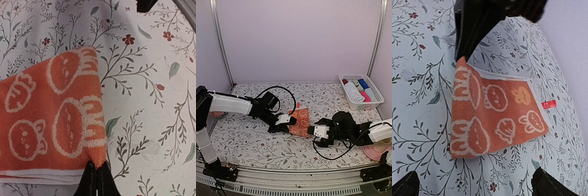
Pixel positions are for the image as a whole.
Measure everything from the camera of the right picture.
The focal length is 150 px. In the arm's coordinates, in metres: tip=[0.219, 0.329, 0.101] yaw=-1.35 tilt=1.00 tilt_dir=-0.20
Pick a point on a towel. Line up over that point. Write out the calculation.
Towel: at (495, 113)
Going straight down, the gripper lands at: (436, 173)
Error right in the picture ≈ 0.088 m
Error up in the picture ≈ 0.093 m
Picture right, in the arm's axes = (cos(yaw), sin(yaw)) = (cos(-1.35), sin(-1.35)) = (0.219, -0.976)
Picture up, in the arm's axes = (-sin(yaw), cos(yaw)) = (0.976, 0.219)
Move = error right * picture right + error up * picture up = 0.088 * (0.219, -0.976) + 0.093 * (0.976, 0.219) = (0.110, -0.066) m
Target = tip + move = (0.219, 0.329) + (0.110, -0.066) = (0.329, 0.263) m
Length of the move = sqrt(0.110^2 + (-0.066)^2) = 0.128 m
Lined up before moving (within 0.02 m)? 0.128 >= 0.02, so no
